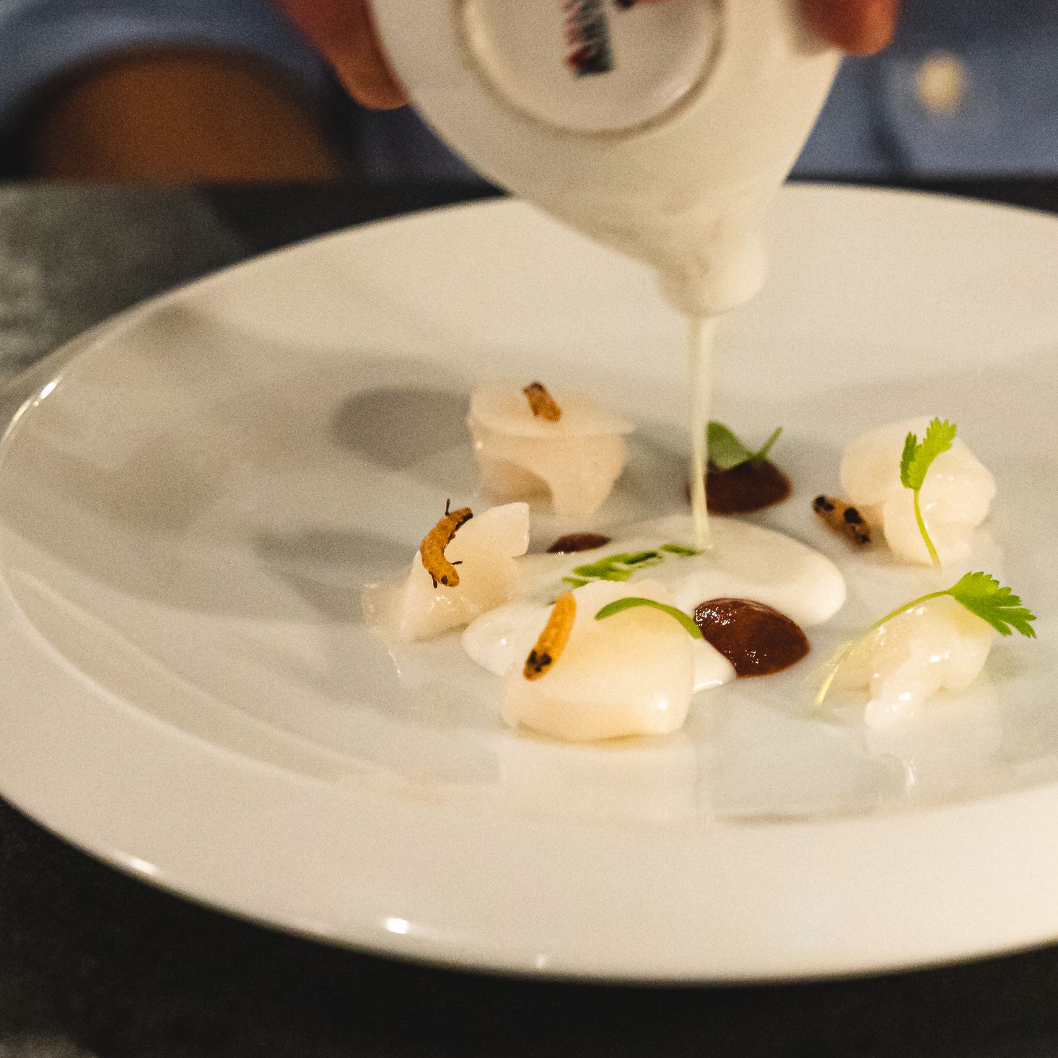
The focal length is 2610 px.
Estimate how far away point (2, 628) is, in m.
0.418
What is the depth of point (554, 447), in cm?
51.6
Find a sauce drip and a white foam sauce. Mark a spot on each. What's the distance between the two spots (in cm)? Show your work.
Sauce drip: pixel (701, 422), depth ≈ 50.3 cm
White foam sauce: pixel (668, 583), depth ≈ 49.0 cm
Difference across the image ≈ 3.0 cm
Depth difference = 50.3 - 49.0 = 1.3 cm
Straight-line distance = √(difference across the image² + depth difference²) = √(3.0² + 1.3²) = 3.3 cm
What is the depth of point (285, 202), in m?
0.686
